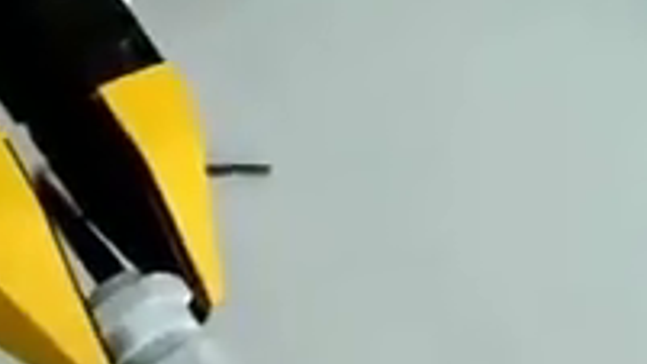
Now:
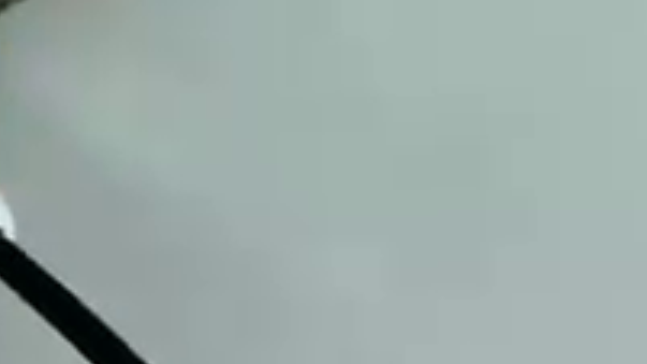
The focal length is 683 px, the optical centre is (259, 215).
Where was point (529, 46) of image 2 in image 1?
[596, 244]
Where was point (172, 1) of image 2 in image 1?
[285, 48]
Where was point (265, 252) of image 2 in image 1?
[308, 351]
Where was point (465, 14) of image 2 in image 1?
[550, 187]
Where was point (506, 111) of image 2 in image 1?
[559, 301]
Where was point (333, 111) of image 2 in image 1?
[408, 234]
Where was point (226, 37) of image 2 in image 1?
[329, 111]
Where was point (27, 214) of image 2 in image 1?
hidden
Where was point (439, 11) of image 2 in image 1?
[528, 173]
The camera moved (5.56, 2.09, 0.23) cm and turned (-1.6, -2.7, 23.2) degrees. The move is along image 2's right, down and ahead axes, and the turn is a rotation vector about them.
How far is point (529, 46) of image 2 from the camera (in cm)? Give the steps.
Match in image 1: (596, 244)
Lens distortion: too large to triangulate
Depth by eye ≈ 38.1 cm
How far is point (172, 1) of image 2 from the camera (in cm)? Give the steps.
Match in image 1: (285, 48)
Lens distortion: too large to triangulate
Depth by eye ≈ 50.4 cm
